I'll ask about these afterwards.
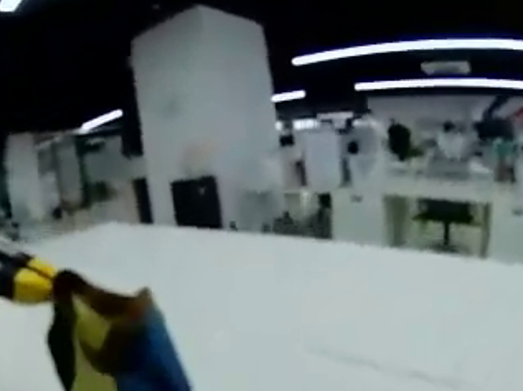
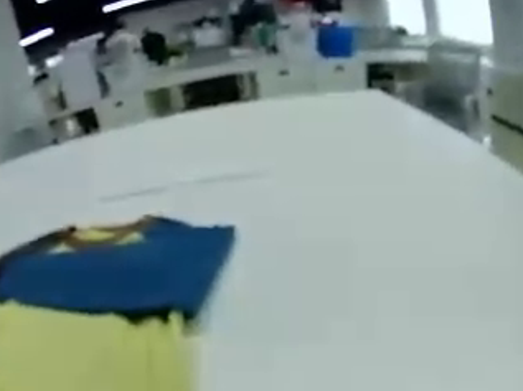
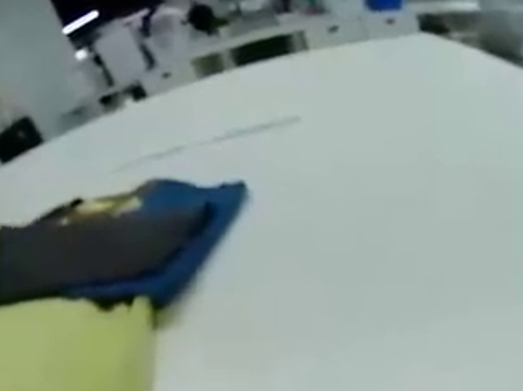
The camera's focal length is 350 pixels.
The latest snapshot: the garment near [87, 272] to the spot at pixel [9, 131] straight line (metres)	2.67
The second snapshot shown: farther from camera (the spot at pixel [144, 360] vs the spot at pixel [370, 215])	spot at pixel [370, 215]
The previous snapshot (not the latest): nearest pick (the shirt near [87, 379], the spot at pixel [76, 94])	shirt near [87, 379]
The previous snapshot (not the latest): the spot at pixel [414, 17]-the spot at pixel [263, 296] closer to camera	spot at pixel [263, 296]
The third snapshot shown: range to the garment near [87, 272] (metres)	0.25
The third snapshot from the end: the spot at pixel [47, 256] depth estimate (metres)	1.19
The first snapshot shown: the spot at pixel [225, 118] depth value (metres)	3.18
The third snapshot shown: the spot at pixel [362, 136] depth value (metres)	0.36
